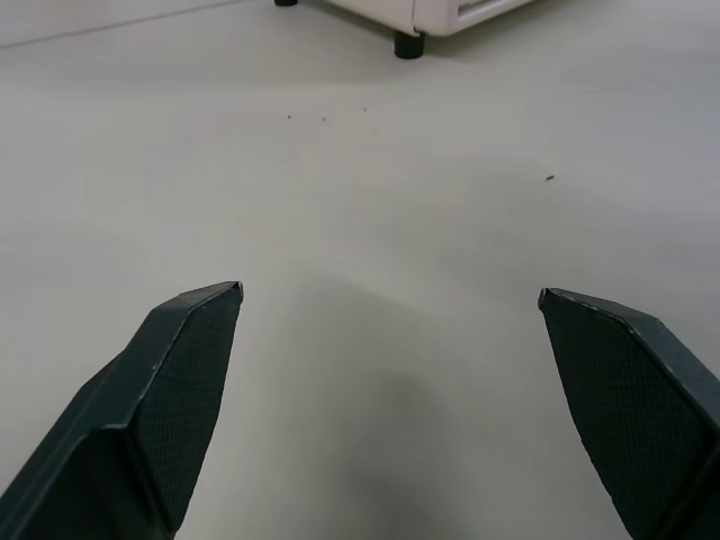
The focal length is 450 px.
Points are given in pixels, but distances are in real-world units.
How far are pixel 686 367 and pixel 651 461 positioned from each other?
0.015m

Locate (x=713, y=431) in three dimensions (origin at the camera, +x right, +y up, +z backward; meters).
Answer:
(0.045, -0.020, -0.055)

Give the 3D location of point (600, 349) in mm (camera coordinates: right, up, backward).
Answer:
(43, -14, -78)

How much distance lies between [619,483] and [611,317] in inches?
1.06

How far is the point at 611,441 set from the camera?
0.074 metres

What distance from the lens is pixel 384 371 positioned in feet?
0.404

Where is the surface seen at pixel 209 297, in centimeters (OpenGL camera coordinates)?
(-2.8, -0.5, -8.2)

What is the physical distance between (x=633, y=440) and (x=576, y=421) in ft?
0.051

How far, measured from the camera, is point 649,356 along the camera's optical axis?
66mm

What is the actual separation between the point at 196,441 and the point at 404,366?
0.065 m

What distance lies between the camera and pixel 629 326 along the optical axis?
7.3cm

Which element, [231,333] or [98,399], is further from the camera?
[231,333]

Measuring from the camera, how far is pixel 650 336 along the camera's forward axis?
70 mm

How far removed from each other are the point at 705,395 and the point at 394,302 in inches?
3.57

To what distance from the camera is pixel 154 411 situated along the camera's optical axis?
6.1 cm

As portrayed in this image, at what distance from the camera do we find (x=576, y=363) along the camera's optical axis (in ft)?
0.281

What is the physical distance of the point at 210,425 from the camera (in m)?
0.080

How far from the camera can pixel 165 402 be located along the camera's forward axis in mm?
63
